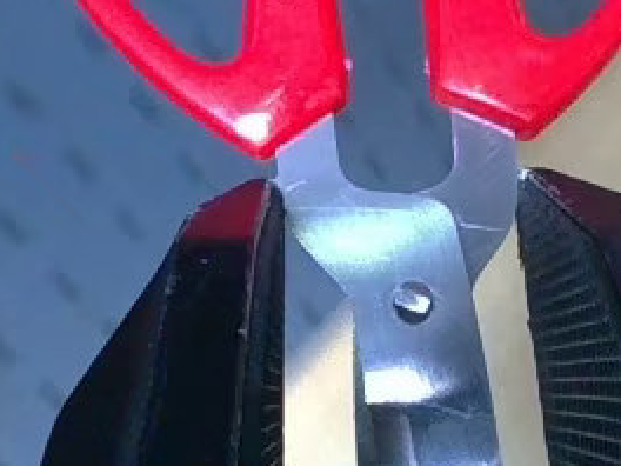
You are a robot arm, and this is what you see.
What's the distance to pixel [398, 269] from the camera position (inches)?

It's roughly 3.7 inches from the lens.

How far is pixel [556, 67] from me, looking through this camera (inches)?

Estimated at 3.7 inches.

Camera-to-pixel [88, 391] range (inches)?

I'd say 2.8 inches.

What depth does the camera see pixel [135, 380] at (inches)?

About 2.8 inches from the camera.

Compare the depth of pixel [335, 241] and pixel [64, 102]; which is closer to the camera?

Closer: pixel [335, 241]

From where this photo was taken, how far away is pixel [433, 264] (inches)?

3.7 inches or so.

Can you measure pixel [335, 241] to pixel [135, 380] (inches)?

Straight line: 1.2 inches.

